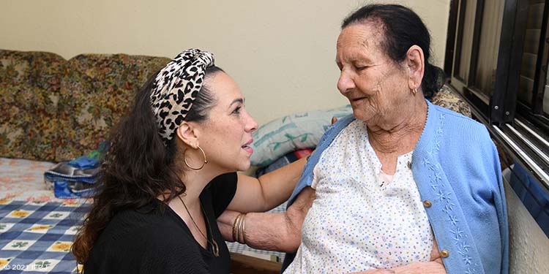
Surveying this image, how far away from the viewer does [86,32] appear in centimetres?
357

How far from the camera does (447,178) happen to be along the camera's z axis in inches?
53.6

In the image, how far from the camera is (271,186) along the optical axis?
1.86 metres

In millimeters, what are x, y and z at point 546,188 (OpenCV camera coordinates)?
(539, 103, 1093)

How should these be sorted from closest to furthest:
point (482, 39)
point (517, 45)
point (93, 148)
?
point (517, 45), point (482, 39), point (93, 148)

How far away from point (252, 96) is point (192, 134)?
6.59 ft

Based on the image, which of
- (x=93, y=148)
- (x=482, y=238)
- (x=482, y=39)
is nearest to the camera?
(x=482, y=238)

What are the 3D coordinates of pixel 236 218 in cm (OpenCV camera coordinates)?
(-12, 26, 177)

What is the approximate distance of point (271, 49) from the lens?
3.34m

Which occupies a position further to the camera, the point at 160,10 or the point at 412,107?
the point at 160,10

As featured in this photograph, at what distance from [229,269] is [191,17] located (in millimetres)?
2123

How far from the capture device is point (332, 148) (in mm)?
1632

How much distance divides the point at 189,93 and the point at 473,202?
744mm

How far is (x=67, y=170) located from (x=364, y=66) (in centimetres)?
199

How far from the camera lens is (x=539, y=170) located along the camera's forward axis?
1.22 meters

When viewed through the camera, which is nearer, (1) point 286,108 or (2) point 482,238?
(2) point 482,238

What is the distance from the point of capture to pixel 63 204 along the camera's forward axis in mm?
2729

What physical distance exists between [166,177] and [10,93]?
2.37 metres

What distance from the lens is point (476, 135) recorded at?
1392mm

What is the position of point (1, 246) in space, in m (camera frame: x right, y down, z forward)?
(-1.09, 0.44, 2.21)

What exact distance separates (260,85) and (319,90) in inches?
14.6

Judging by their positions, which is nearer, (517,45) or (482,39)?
(517,45)

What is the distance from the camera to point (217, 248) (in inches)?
62.7
